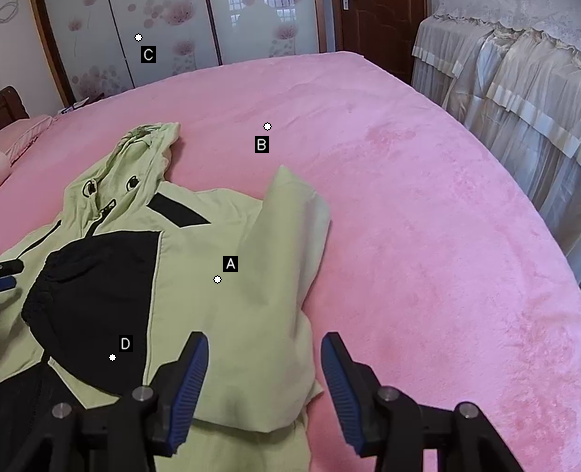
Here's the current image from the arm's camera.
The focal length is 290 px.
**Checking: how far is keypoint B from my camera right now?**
about 53.2 cm

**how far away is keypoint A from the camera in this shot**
about 26.7 cm

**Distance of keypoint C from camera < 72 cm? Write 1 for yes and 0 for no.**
0

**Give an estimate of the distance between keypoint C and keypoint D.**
about 224.1 cm

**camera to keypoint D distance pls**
about 20.7 cm

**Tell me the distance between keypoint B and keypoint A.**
about 37.0 cm

